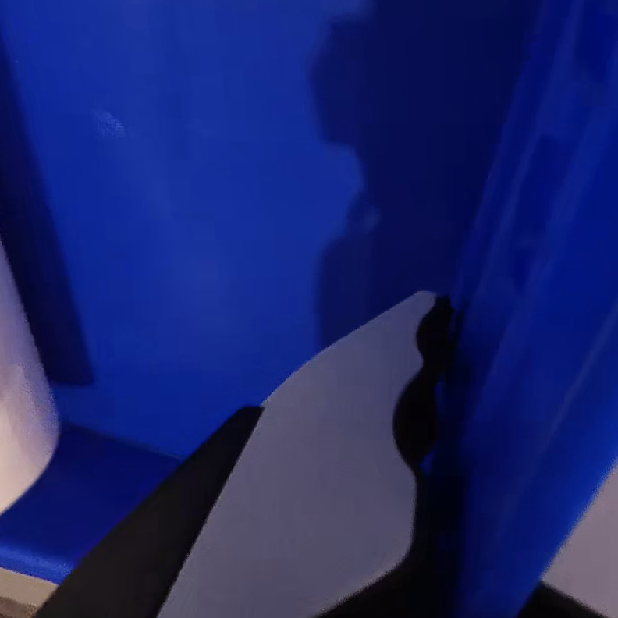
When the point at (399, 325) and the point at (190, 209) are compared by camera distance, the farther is the point at (190, 209).
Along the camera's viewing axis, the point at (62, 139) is 18 cm out.
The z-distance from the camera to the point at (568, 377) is 5 cm.
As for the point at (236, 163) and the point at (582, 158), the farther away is the point at (236, 163).
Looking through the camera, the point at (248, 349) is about 20 cm away.
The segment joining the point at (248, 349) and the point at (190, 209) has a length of 5 cm.
